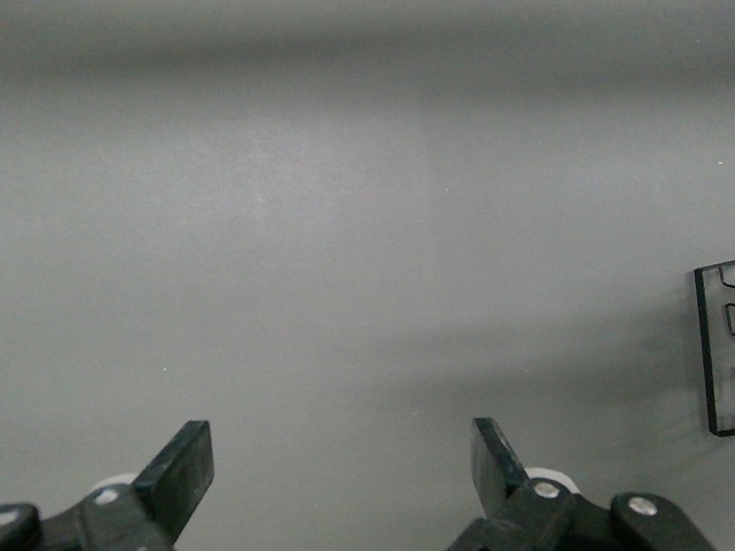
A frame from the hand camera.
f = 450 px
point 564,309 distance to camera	0.571 m
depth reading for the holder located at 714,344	0.578 m
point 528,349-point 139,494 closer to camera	point 139,494
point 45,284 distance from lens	0.559 m
